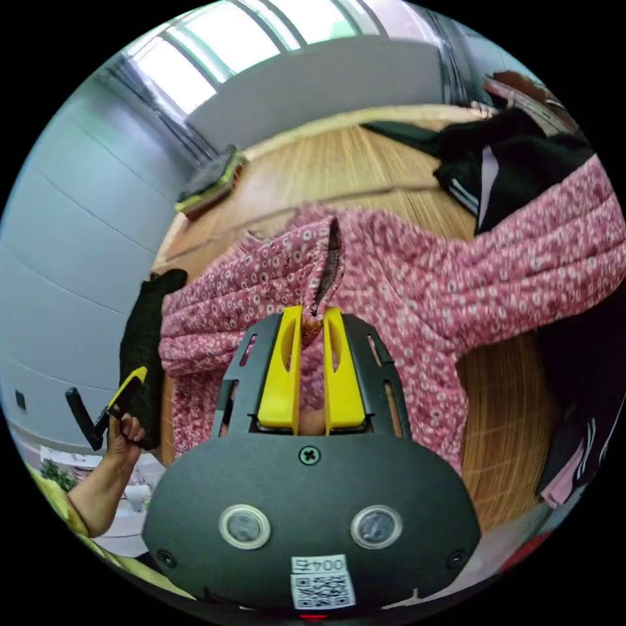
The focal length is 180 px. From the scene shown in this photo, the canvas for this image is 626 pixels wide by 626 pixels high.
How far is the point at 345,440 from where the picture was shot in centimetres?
4.9

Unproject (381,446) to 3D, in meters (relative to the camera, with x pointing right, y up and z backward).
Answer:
(0.021, -0.039, -0.046)

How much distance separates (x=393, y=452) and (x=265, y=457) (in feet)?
0.13

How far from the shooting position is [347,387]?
72 mm

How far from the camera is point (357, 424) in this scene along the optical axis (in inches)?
2.37

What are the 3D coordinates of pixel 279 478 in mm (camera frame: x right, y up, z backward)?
(-10, -45, -39)

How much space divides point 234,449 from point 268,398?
0.083ft

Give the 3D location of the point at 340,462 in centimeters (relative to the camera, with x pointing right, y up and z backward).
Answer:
(0.7, -4.2, -4.3)

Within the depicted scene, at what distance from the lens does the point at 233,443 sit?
4.7cm

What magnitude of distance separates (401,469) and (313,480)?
2.6cm

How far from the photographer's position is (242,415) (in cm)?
6.1

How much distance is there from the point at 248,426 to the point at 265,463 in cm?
1.8

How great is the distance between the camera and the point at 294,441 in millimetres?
49

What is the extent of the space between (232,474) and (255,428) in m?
0.02

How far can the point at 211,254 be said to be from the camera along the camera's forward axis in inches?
19.69

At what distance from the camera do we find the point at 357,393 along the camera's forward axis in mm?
69

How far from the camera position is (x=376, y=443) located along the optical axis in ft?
0.15
